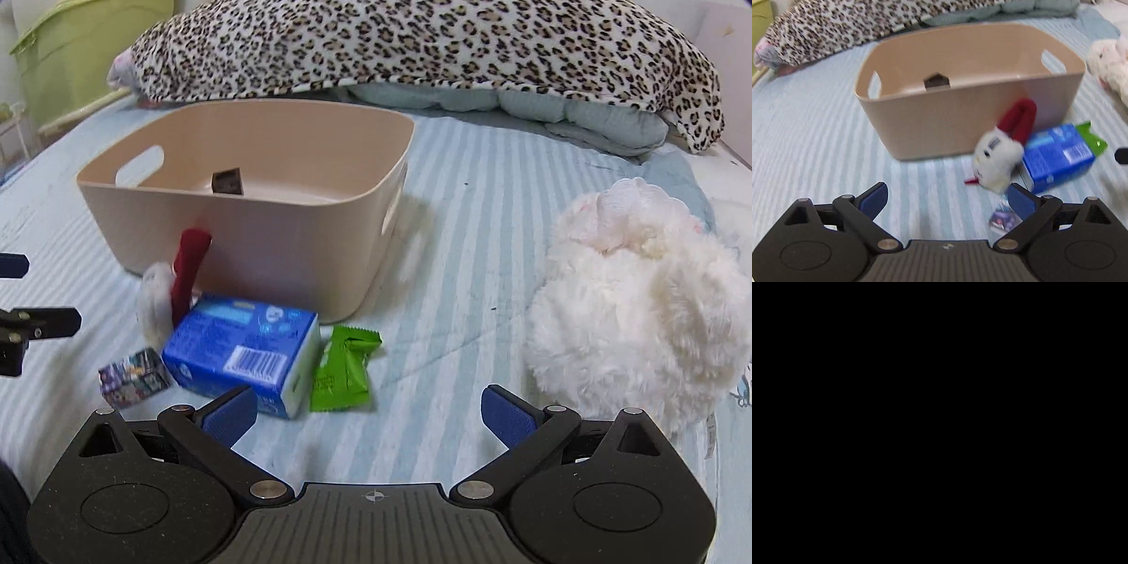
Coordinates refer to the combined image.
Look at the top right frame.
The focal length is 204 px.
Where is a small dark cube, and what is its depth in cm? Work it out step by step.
Pixel: (936, 81)
Opposite edges: (924, 83), (948, 78)
Span in the image = √((948 - 924)² + (83 - 78)²) = 25 px
Physical span ≈ 4.2 cm
Distance = focal length · physical span / span in the image = 204 · 4.2 / 25 = 34.3 cm
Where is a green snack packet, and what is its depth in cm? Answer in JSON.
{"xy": [1093, 136], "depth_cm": 23.4}
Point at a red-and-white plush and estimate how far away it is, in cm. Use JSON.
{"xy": [1002, 150], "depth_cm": 20.4}
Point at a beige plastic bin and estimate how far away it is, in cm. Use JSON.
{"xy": [970, 112], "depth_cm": 21.4}
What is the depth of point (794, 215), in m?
0.070
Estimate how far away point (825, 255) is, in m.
0.047
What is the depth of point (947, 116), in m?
0.215
